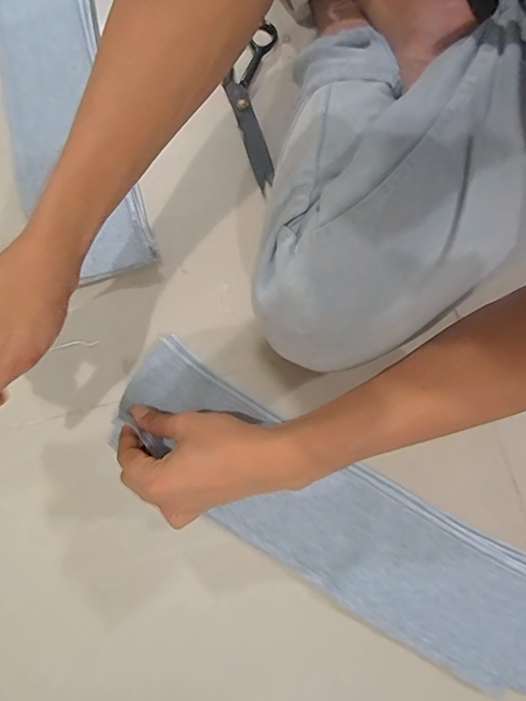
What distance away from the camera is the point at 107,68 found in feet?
0.825

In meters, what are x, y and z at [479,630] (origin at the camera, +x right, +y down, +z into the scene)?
(0.178, 0.230, 0.394)

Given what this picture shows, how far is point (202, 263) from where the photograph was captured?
17.54 inches

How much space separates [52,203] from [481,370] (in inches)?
11.48

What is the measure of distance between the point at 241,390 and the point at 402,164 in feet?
0.765

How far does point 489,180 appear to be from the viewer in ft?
1.067

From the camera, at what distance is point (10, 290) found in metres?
0.263

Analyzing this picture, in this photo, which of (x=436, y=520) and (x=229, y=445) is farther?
(x=436, y=520)

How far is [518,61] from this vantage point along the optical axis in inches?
13.36

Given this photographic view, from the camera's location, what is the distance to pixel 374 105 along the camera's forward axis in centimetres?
37.1

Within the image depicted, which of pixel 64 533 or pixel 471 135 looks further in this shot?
pixel 64 533

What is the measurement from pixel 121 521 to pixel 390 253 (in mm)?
327

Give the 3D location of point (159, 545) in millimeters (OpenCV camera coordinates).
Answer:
(-94, 175, 415)

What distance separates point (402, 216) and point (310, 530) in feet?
0.891

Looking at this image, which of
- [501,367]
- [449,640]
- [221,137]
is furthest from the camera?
[221,137]

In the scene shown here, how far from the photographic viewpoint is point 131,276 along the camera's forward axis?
44.2cm

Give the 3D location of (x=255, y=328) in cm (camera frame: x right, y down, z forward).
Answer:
(-0.8, -2.2, 43.6)

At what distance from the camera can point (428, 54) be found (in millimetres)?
397

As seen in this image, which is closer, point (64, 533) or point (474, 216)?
point (474, 216)

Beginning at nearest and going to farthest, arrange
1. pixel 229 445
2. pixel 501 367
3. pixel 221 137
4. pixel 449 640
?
pixel 501 367, pixel 229 445, pixel 449 640, pixel 221 137

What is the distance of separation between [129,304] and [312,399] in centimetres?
20.0

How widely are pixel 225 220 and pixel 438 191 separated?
210 millimetres

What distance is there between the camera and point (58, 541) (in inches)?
15.98
